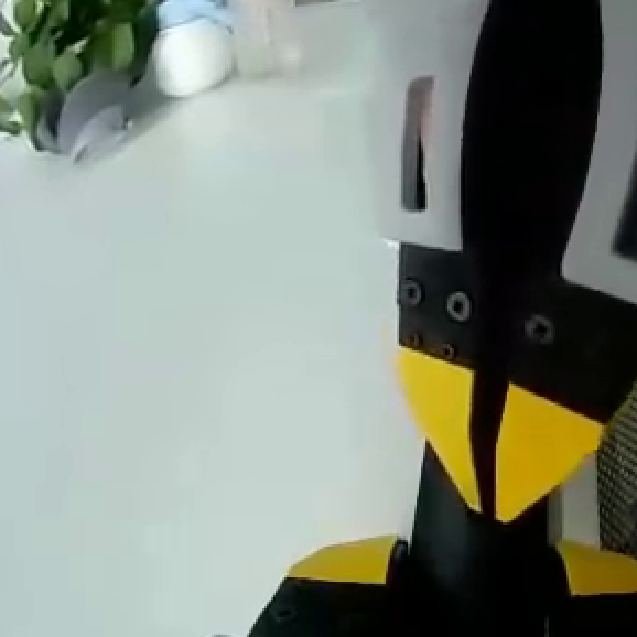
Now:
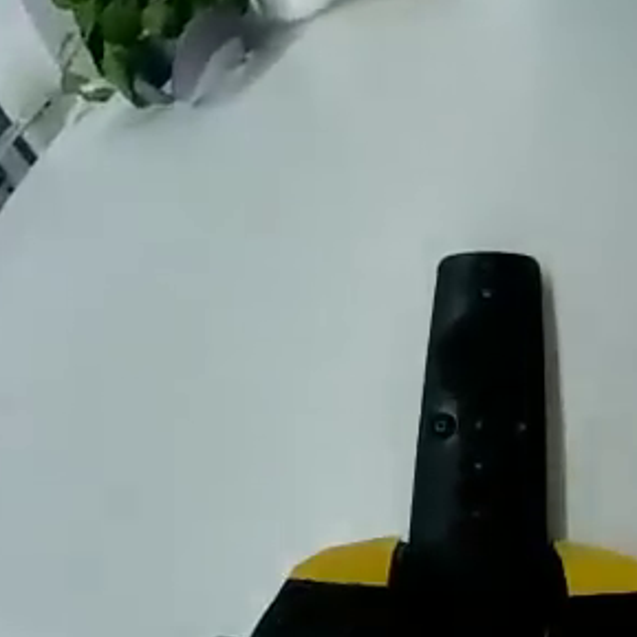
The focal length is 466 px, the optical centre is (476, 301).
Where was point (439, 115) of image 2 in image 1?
[200, 214]
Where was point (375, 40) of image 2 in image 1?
[209, 131]
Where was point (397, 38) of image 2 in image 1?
[225, 132]
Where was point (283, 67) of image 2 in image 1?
[139, 143]
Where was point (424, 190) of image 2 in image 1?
[150, 281]
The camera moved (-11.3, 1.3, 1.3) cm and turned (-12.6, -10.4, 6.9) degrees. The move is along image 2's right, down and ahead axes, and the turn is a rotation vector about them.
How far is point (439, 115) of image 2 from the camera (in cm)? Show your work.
In image 1: (200, 214)
Lens distortion: too large to triangulate
Depth by eye ≈ 25.0 cm
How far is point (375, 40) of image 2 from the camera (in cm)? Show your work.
In image 1: (209, 131)
Lens distortion: too large to triangulate
Depth by eye ≈ 33.6 cm
